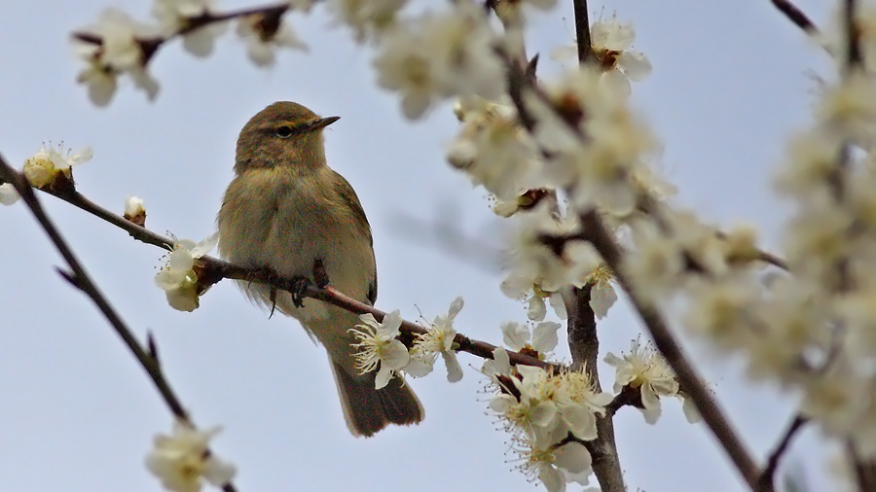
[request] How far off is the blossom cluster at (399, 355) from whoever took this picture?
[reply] 48.5cm
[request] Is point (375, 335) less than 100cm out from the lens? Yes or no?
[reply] yes
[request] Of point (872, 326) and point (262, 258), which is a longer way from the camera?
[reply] point (262, 258)
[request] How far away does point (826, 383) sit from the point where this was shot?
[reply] 30.7cm
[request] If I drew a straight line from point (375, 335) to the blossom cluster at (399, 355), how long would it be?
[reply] 1.0cm
